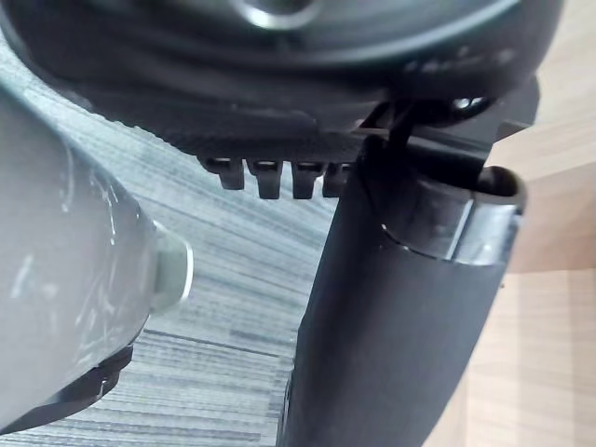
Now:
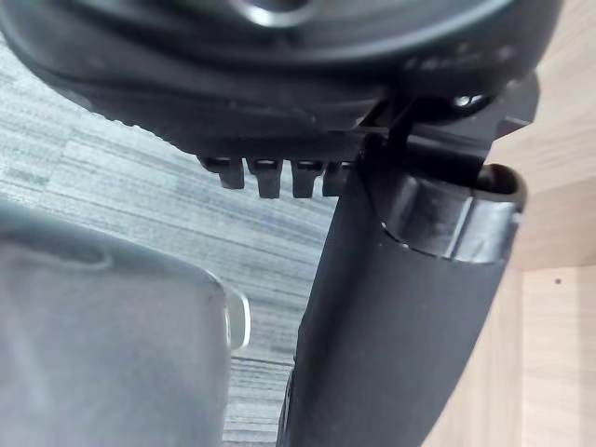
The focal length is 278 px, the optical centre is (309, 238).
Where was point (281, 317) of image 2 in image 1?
[245, 301]
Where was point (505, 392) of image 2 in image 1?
hidden
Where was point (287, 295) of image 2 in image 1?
[252, 280]
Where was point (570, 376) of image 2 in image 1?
[510, 372]
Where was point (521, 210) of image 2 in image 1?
on the gripper
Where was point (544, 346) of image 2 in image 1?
[488, 345]
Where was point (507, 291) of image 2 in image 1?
hidden
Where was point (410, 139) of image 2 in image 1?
on the gripper
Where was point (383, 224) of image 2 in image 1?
on the gripper
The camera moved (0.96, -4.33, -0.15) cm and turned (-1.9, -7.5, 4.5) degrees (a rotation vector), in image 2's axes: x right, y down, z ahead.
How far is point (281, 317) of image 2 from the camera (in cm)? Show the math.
In image 1: (245, 301)
Lens distortion: small
With the camera's turn undone = (245, 301) rotated by (1.9, 7.5, -4.5) degrees = (287, 294)
Disparity in y = 294 - 317 = -23 px
Pixels from centre = 294 - 238 = 56 px
Depth = (focal length · move down - pixels from centre · move ahead) / disparity = (278 · (-4.33) - 56 · (-0.15)) / (-23) = (-1203.74 - (-8.4)) / (-23) = -1195.34 / (-23) = 52.0 cm
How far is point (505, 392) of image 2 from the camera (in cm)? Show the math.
In image 1: hidden, so can't triangulate
Depth ≈ 60.6 cm
